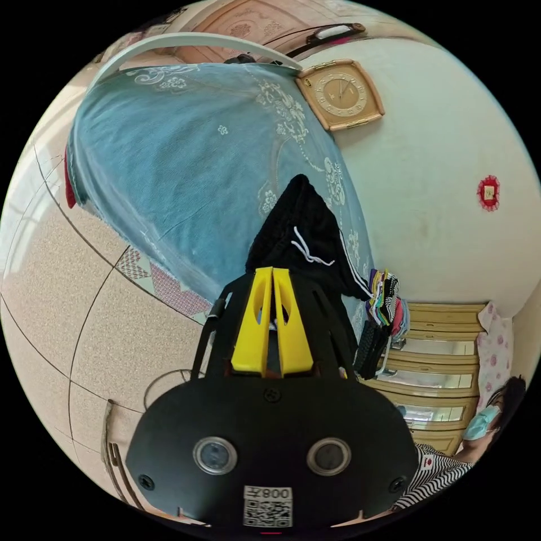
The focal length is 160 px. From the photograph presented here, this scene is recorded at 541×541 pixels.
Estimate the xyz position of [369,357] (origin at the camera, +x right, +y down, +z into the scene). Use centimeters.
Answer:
(63.0, 53.4, 84.0)

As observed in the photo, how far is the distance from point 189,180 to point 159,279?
51.3 cm

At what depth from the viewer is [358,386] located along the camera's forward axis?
0.155 feet

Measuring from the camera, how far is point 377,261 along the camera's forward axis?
3.932ft

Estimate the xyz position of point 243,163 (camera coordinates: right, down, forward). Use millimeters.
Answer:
(-49, -187, 225)

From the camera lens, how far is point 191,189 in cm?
16.7

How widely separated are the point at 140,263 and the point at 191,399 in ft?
2.08

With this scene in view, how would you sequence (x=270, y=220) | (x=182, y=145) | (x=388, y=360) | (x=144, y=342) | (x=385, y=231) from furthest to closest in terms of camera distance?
(x=388, y=360) > (x=385, y=231) > (x=144, y=342) > (x=270, y=220) > (x=182, y=145)

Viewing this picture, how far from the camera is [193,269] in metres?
0.21

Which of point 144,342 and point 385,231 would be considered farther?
point 385,231

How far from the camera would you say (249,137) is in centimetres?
22.9

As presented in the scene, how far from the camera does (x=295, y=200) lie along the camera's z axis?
1.007 ft

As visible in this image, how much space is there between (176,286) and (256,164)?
0.55 m

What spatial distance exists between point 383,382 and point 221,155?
6.530 ft

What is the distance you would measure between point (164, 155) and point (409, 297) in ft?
6.83

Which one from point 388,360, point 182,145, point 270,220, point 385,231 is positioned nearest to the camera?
point 182,145

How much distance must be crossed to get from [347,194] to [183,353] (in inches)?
42.15

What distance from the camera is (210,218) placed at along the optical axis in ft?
0.62

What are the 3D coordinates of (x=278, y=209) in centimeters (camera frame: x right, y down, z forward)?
(1.0, -11.9, 27.3)

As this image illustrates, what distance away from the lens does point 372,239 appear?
1039 millimetres

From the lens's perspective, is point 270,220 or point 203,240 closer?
point 203,240

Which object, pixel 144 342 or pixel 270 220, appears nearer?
pixel 270 220

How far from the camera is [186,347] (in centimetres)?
60.6
